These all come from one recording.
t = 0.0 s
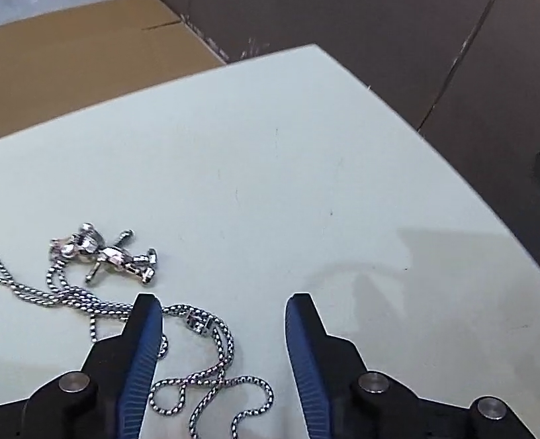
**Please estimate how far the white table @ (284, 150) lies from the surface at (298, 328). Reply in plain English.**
Between the white table @ (284, 150) and the surface at (298, 328), the distance is 139 mm.

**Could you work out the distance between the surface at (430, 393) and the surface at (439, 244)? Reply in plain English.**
The estimated distance from the surface at (439, 244) to the surface at (430, 393) is 84 mm.

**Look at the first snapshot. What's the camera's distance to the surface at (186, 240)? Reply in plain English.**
The depth of the surface at (186, 240) is 181 mm.

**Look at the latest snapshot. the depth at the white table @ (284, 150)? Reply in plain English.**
Looking through the camera, the white table @ (284, 150) is about 227 mm away.

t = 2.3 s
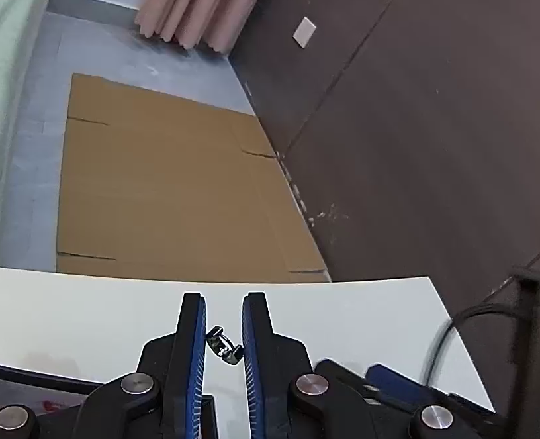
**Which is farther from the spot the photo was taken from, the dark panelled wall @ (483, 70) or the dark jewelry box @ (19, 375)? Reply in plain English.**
Of the dark panelled wall @ (483, 70) and the dark jewelry box @ (19, 375), the more distant from the viewpoint is the dark panelled wall.

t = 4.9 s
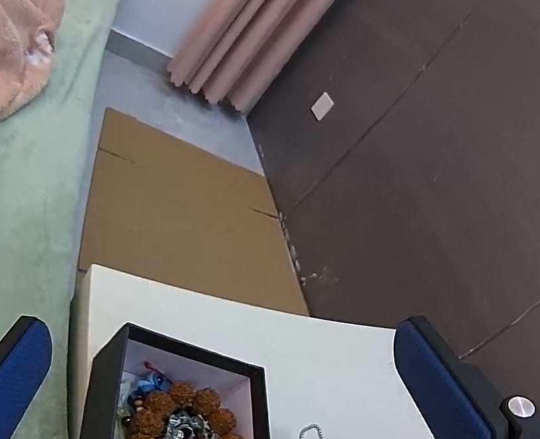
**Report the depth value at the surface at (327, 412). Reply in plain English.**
The surface at (327, 412) has a depth from the camera of 361 mm.

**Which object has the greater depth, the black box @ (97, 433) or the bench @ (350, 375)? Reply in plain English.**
Of the black box @ (97, 433) and the bench @ (350, 375), the more remote from the camera is the bench.

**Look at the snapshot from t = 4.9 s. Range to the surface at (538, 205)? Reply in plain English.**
In camera coordinates, the surface at (538, 205) has a depth of 749 mm.

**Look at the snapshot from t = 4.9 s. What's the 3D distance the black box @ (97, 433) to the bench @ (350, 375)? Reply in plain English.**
The distance separating the black box @ (97, 433) and the bench @ (350, 375) is roughly 304 mm.

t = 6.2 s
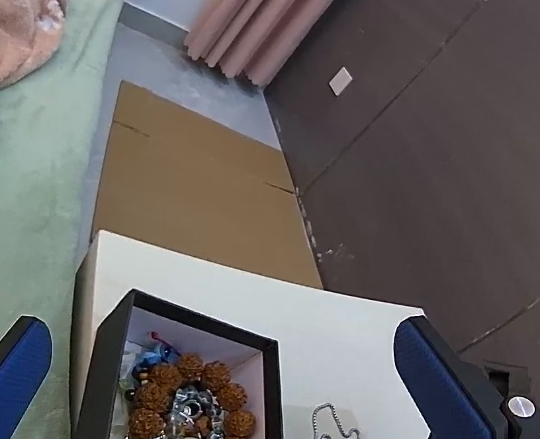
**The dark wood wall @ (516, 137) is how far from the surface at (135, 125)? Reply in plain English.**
A straight line from the surface at (135, 125) to the dark wood wall @ (516, 137) would be 1029 mm long.

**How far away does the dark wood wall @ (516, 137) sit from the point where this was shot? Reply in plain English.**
The distance between the lens and the dark wood wall @ (516, 137) is 817 mm.

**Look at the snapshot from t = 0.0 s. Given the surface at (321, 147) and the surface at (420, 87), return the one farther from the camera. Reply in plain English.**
When the surface at (321, 147) and the surface at (420, 87) are compared by camera distance, the farther is the surface at (420, 87).

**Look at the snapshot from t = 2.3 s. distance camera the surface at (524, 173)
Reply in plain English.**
As far as I can tell, the surface at (524, 173) is 668 mm from the camera.

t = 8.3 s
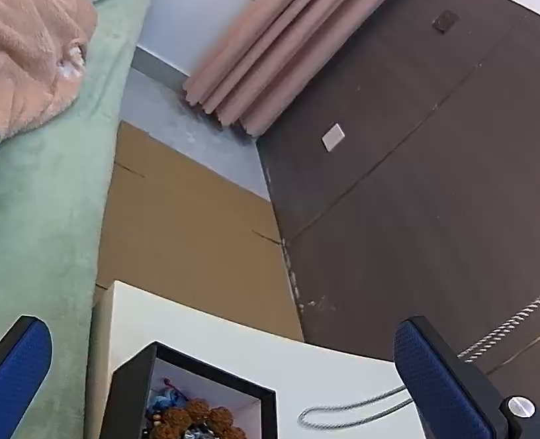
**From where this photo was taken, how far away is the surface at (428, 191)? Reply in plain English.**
The estimated depth of the surface at (428, 191) from the camera is 1078 mm.

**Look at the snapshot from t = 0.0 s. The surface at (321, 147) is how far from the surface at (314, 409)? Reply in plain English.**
The surface at (314, 409) and the surface at (321, 147) are 175 mm apart.

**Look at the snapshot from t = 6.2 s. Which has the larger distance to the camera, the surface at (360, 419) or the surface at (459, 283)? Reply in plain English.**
Of the pair the surface at (360, 419) and the surface at (459, 283), the one farther out is the surface at (459, 283).

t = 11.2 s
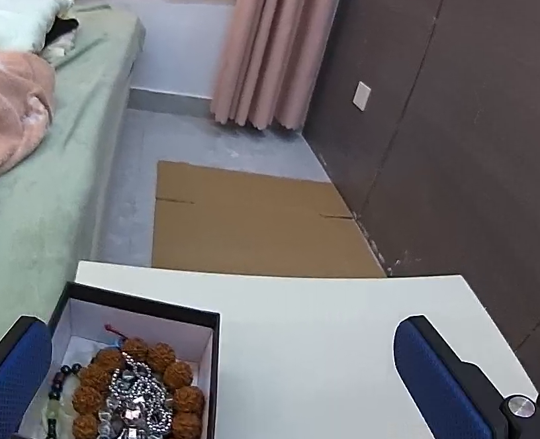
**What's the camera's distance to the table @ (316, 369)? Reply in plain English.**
The table @ (316, 369) is at a depth of 318 mm.

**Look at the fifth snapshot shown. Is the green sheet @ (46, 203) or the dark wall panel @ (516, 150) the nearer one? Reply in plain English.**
Between the green sheet @ (46, 203) and the dark wall panel @ (516, 150), the lens is nearest to the green sheet.

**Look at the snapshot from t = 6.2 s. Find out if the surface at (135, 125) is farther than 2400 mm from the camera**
No.

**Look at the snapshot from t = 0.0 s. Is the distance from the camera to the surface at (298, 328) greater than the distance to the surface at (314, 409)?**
Yes.

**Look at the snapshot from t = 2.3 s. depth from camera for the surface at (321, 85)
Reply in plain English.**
The distance between the camera and the surface at (321, 85) comes out to 1182 mm.

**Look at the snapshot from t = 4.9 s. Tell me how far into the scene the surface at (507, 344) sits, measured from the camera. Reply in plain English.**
As far as I can tell, the surface at (507, 344) is 716 mm from the camera.

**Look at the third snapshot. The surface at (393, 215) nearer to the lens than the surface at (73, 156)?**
No.

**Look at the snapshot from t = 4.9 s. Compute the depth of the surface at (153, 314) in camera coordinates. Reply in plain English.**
The distance from the camera to the surface at (153, 314) is 312 mm.

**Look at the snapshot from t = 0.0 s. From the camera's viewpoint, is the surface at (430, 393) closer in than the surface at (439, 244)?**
Yes.

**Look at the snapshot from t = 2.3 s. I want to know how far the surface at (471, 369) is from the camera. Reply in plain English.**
The camera sees the surface at (471, 369) at a depth of 383 mm.

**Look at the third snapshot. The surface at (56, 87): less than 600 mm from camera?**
Yes.

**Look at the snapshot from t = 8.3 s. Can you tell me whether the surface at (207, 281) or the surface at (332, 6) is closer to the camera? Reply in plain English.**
Between the surface at (332, 6) and the surface at (207, 281), the nearer to the camera turns out to be the surface at (207, 281).

